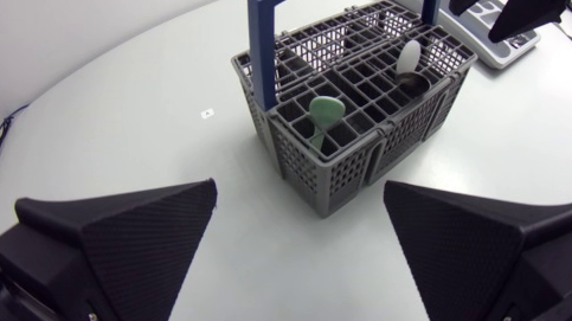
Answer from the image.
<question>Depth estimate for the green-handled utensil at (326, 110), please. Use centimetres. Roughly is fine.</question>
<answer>Approximately 17 cm.</answer>
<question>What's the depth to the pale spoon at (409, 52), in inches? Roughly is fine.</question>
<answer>Approximately 8 in.</answer>
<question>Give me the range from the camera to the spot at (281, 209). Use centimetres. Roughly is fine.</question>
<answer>Approximately 29 cm.</answer>
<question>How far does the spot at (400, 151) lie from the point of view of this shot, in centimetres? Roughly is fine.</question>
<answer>Approximately 26 cm.</answer>
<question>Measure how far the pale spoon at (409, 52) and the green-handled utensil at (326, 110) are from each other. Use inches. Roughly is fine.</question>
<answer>Approximately 4 in.</answer>
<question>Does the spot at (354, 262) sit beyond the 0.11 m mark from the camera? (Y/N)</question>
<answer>Y.</answer>
